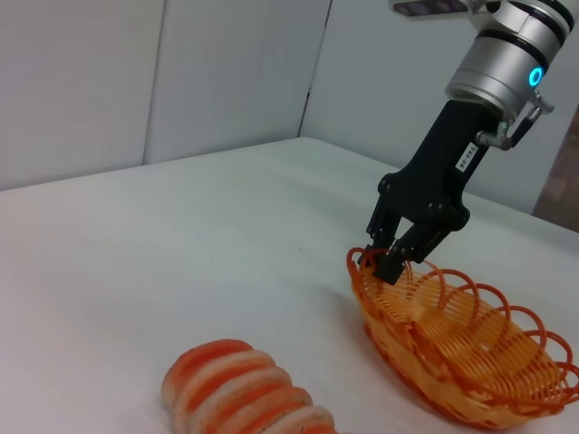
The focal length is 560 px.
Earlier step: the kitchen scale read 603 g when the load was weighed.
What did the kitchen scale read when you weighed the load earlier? 603 g
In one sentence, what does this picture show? A robot arm's black gripper is at the rim of an orange woven basket on a white table, with a striped orange-and-cream object in the foreground.
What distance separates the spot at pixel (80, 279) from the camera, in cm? 36.8 centimeters.
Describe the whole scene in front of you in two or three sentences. A robot arm with a black gripper is holding the looped rim of an orange woven basket on a white surface. In the foreground lies an orange-and-cream striped object that looks like a toy piece of shrimp or salmon. Pale panels stand behind the table.
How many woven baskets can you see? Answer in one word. One
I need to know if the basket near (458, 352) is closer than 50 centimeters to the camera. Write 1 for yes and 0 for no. 1
